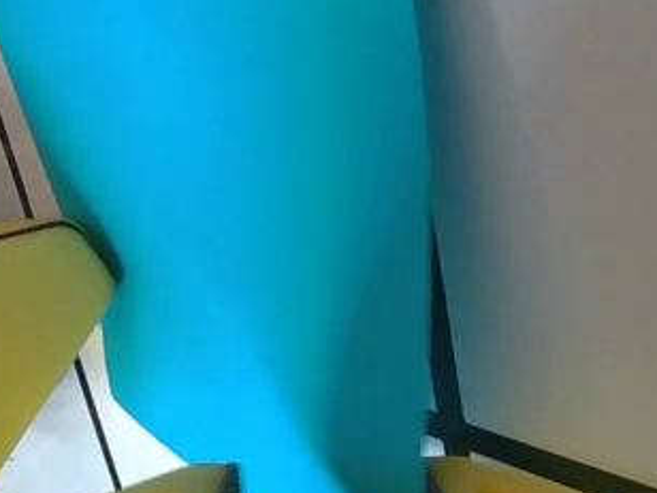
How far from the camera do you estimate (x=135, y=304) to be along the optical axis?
0.143 m

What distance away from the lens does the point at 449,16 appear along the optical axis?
79 millimetres

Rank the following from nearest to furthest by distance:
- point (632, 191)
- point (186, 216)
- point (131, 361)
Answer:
1. point (632, 191)
2. point (186, 216)
3. point (131, 361)

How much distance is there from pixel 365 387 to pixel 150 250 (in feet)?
0.150

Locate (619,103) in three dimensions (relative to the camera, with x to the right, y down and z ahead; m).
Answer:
(0.025, -0.012, 0.071)

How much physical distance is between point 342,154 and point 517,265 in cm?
2.2

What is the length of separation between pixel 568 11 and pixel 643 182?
0.052 ft

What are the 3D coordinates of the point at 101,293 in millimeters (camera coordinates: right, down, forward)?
(-38, 8, 142)

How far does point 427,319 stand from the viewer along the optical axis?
0.302ft

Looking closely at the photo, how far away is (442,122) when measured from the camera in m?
0.084

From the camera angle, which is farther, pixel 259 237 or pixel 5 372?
pixel 5 372

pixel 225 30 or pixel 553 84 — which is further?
pixel 225 30

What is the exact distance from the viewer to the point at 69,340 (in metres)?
0.137

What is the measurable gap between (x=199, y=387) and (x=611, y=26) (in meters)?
0.092

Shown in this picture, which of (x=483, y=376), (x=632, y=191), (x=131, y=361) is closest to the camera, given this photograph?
(x=632, y=191)

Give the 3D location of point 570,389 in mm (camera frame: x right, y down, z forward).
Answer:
(25, 15, 88)

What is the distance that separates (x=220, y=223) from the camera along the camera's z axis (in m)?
0.113

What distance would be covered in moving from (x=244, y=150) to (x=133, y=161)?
28 millimetres

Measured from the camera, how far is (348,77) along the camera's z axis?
0.279ft

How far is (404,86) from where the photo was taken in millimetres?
81

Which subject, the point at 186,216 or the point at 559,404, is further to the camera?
the point at 186,216

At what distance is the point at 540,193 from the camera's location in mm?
80
